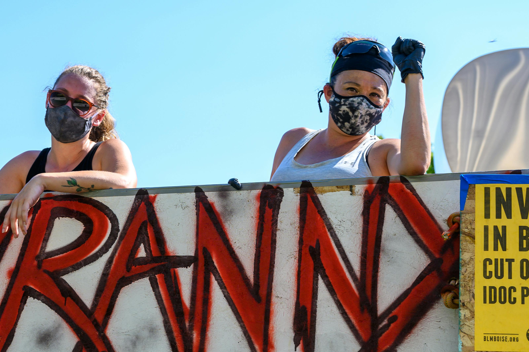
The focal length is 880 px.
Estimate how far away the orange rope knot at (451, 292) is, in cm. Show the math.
Edges: (452, 278), (452, 309)
Physical size ≈ 13.0 cm
Size in pixels = 309 − 278 = 31 px
Distance from the camera = focal length × physical size ÷ size in pixels = 880 × 13.0 ÷ 31 = 369.0 cm
